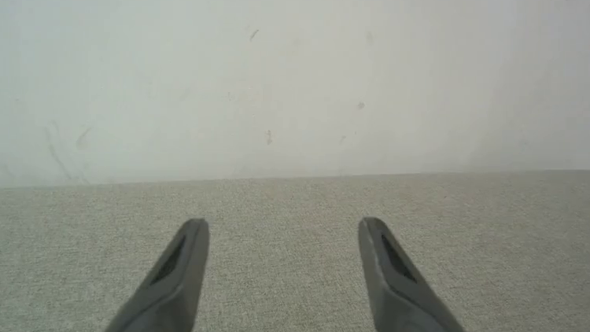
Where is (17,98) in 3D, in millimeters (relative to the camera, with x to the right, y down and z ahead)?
(-310, -75, 428)

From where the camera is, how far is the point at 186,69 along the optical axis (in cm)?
45.6

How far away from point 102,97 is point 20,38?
96 mm

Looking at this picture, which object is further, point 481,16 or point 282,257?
point 481,16

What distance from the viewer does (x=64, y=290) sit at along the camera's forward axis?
0.763 feet

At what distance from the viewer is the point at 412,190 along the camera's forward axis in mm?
365

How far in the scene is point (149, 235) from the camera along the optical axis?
0.287 metres

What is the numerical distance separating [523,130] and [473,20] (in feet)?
0.743

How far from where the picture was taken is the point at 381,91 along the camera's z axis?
0.532 metres

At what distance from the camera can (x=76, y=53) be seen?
1.374 feet

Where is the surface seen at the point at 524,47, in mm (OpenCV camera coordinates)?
(327, -169, 550)

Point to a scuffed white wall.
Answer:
(267,42)

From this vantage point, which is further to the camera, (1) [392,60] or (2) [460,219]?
(1) [392,60]

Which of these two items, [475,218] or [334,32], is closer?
[475,218]

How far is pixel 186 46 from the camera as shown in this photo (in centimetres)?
44.2

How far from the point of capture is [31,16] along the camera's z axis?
39.2cm

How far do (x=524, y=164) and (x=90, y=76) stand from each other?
0.674m

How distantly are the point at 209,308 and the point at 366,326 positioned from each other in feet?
0.300
